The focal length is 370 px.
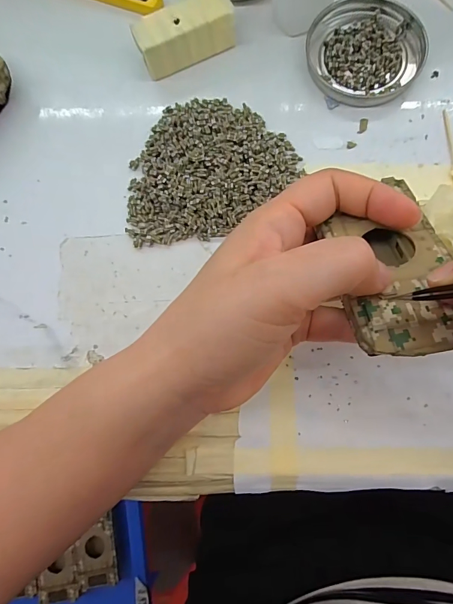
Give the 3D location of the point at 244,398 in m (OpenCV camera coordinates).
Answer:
(0.009, 0.044, 0.165)

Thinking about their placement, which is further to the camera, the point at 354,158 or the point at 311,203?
the point at 354,158

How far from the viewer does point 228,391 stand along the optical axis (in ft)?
0.507

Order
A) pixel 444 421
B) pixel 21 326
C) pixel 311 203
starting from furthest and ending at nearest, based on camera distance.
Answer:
pixel 21 326, pixel 444 421, pixel 311 203

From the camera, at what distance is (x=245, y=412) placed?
0.217 m

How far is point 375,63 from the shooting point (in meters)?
0.258

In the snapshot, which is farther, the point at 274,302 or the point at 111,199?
the point at 111,199

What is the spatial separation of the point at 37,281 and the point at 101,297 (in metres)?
0.044

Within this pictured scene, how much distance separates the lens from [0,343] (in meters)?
0.245

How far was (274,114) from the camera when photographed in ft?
0.855

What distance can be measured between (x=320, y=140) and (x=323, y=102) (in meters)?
0.028

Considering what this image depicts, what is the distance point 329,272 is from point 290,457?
132 mm

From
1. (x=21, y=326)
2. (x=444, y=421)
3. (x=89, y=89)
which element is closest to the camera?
(x=444, y=421)

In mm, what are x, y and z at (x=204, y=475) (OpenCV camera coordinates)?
(-12, 101, 211)

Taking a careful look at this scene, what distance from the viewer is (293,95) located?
0.262 metres

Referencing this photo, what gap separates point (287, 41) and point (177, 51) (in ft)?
0.256

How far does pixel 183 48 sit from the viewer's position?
0.845 feet

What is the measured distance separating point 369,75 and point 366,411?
22.4 cm

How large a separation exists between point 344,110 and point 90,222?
0.188 m

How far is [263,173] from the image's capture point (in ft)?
0.797

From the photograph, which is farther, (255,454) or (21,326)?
(21,326)

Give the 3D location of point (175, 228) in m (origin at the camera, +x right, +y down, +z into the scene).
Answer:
(-0.032, -0.046, 0.246)

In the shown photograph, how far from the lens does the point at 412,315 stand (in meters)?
0.142
